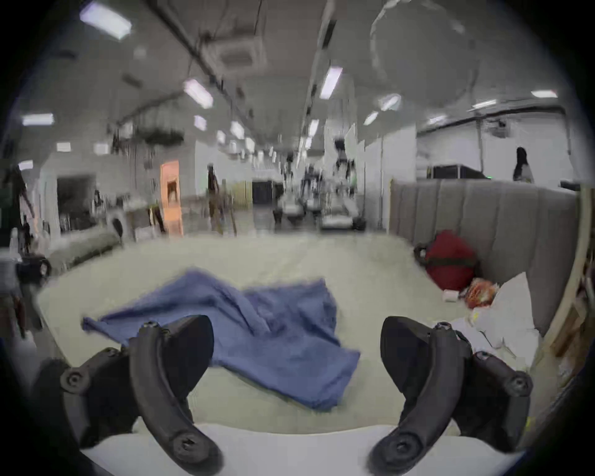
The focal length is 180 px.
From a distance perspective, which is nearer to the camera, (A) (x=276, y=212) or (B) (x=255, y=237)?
(B) (x=255, y=237)

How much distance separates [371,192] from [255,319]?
3.83 metres

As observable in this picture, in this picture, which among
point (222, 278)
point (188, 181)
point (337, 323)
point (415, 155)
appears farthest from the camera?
point (188, 181)

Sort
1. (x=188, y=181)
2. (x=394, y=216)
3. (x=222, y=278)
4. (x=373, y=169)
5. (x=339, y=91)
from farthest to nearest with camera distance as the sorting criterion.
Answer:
1. (x=188, y=181)
2. (x=339, y=91)
3. (x=373, y=169)
4. (x=394, y=216)
5. (x=222, y=278)

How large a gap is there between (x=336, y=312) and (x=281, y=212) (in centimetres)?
361.3

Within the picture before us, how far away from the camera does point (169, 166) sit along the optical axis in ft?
19.16

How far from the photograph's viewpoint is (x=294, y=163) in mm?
3904

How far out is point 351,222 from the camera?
2.51 meters

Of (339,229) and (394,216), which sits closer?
(394,216)

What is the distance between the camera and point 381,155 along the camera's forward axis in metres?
2.96

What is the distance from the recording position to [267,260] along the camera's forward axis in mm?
766

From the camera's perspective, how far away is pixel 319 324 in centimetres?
34.1

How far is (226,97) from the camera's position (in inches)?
152.39

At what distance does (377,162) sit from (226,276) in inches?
142.91

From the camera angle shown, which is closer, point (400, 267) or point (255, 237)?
point (400, 267)

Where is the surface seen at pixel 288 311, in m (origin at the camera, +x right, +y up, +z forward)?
(-0.020, -0.171, 0.389)

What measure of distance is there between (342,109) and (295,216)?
4515 mm

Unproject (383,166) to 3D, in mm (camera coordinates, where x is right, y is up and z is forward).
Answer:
(1659, 1379, 2945)

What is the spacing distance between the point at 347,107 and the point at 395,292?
675.8cm

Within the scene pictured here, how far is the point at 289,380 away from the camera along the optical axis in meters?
0.21

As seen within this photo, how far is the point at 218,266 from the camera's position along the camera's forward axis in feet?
2.29

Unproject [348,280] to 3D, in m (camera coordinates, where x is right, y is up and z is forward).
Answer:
(0.171, -0.143, 0.565)

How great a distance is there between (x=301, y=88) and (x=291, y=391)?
808.1cm
